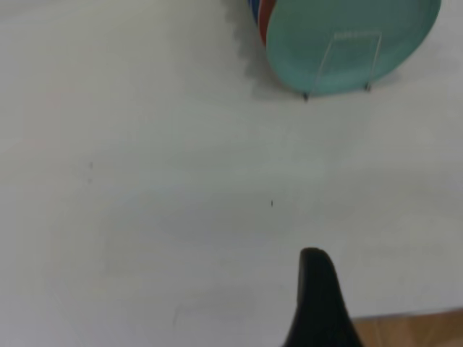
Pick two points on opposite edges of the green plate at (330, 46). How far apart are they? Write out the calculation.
True size ≈ 18.6 cm
Opposite edges: (267, 46), (417, 46)
Size in pixels = 417 − 267 = 150 px
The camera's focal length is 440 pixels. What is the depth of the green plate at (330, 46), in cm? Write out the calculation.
Distance from the camera = focal length × true size / size in pixels = 440 × 18.6 / 150 = 54.6 cm
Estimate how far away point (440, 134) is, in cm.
54.6
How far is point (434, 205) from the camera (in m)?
0.499
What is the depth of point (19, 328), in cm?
43.5
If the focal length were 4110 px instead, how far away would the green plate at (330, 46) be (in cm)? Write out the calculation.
Distance from the camera = focal length × true size / size in pixels = 4110 × 18.6 / 150 = 509.6 cm
